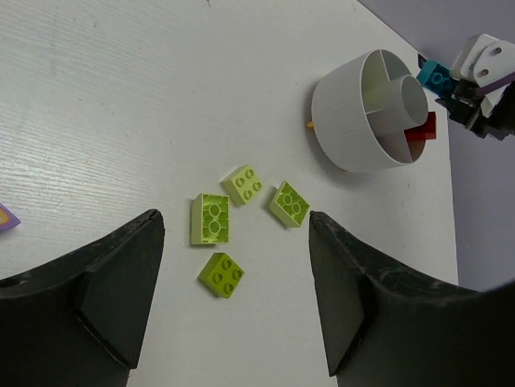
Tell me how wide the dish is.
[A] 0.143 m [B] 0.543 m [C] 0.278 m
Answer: A
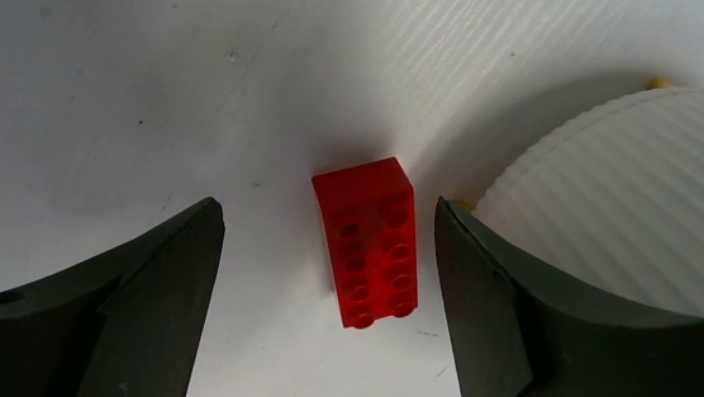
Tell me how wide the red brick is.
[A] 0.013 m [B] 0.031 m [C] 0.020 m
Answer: B
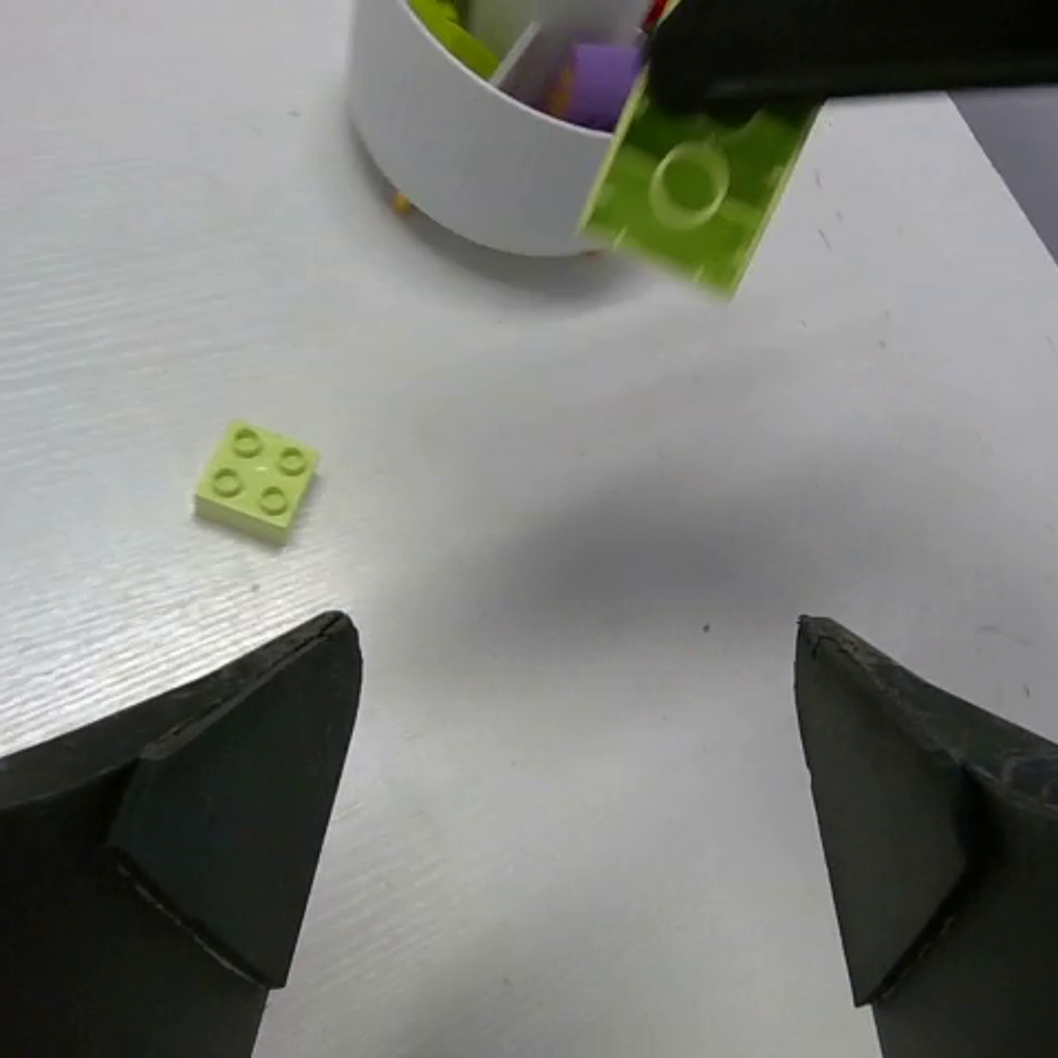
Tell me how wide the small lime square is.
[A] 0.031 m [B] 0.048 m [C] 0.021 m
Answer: A
